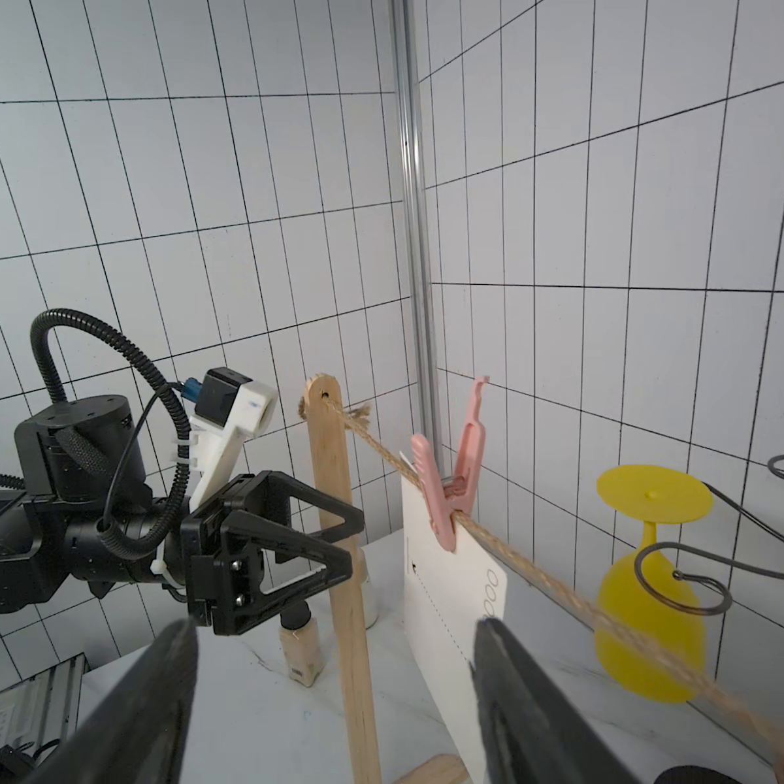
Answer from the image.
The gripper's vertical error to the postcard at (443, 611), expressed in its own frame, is 0.125 m down.
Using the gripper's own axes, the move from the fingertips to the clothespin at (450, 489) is 0.053 m right, 0.042 m down and 0.102 m forward.
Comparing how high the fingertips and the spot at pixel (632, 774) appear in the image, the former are higher.
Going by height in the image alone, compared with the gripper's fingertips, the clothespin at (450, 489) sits higher.
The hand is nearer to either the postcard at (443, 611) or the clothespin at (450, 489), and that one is the clothespin.
